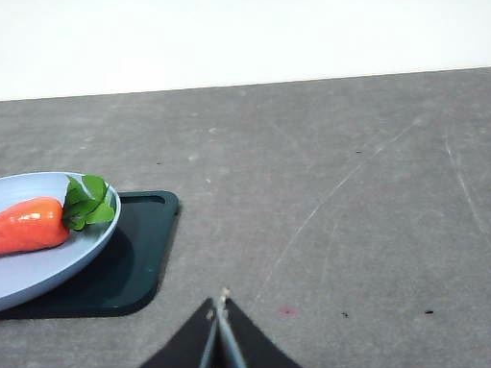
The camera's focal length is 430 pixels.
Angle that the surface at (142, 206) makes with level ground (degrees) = 3
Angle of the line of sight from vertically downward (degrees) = 61
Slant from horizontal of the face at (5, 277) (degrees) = 4
